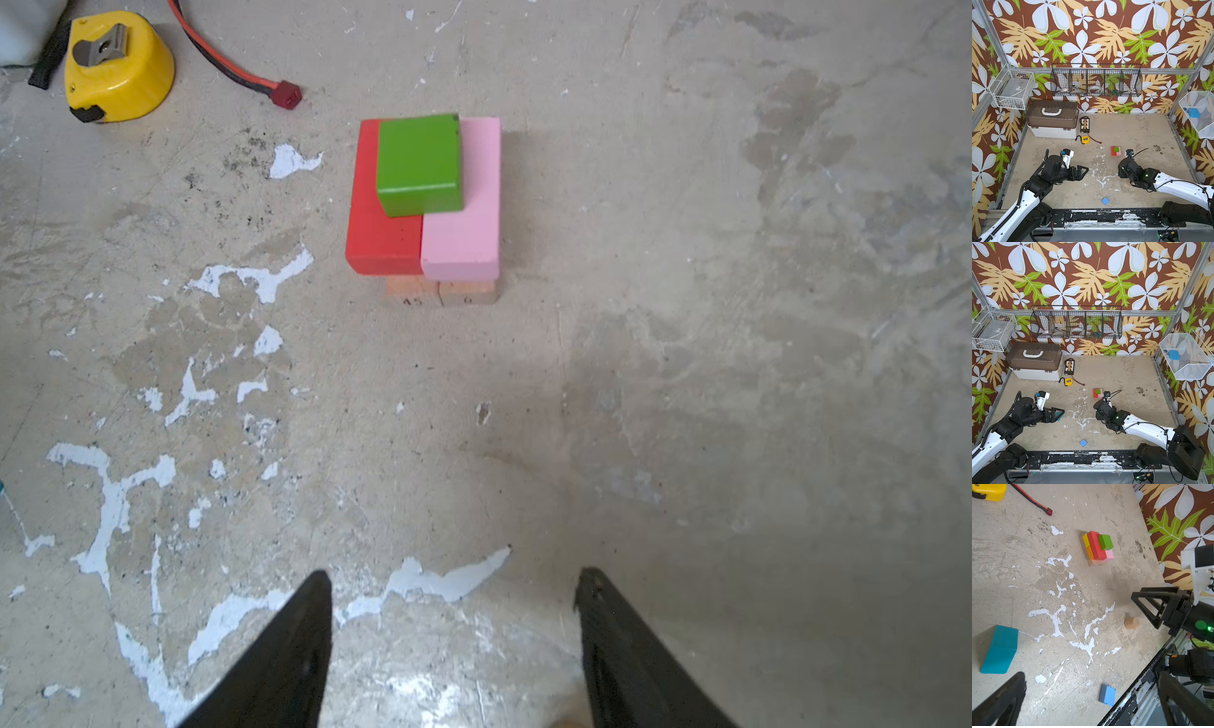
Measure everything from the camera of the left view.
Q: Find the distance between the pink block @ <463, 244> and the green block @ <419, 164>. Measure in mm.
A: 30 mm
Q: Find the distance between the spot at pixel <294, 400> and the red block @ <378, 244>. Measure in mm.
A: 84 mm
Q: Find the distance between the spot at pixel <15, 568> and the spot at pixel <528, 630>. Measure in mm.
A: 238 mm
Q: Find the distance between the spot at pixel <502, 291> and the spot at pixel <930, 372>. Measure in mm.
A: 173 mm
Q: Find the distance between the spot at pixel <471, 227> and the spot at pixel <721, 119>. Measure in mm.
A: 147 mm
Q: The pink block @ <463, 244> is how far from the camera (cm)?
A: 15.2 cm
